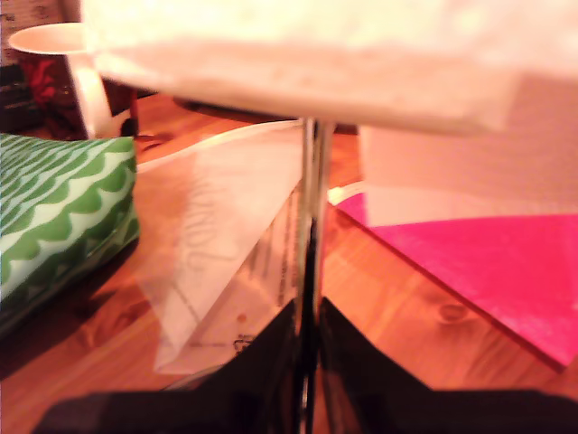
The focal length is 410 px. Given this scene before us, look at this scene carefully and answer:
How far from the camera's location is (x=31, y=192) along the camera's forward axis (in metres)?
0.21

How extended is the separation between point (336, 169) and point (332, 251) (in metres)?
0.10

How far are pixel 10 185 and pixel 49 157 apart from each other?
1.01 inches

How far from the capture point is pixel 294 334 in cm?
10.5

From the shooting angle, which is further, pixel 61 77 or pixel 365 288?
pixel 61 77

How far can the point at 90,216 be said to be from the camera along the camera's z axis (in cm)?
20.3

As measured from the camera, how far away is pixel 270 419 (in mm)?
81

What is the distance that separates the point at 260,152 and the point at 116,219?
15.6 centimetres

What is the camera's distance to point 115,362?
187mm

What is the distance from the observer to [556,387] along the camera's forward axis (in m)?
0.19

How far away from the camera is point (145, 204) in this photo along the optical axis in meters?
0.28

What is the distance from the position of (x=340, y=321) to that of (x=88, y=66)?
0.883 feet

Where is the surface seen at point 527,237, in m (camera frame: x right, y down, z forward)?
(0.156, 0.010, 0.275)

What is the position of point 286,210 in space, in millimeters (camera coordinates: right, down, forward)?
(-6, -8, 286)

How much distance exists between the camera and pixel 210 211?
28.0 cm

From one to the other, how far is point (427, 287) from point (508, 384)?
2.49 inches

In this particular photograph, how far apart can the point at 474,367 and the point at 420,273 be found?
0.06 meters

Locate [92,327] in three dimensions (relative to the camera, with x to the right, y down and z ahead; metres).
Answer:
(-0.099, 0.052, 0.201)

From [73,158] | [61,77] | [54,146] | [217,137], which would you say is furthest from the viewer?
[217,137]

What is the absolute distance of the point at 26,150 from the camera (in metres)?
0.26

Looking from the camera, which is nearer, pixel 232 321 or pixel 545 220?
pixel 232 321

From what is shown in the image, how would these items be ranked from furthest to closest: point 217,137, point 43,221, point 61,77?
point 217,137, point 61,77, point 43,221

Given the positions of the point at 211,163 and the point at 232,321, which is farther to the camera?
the point at 211,163
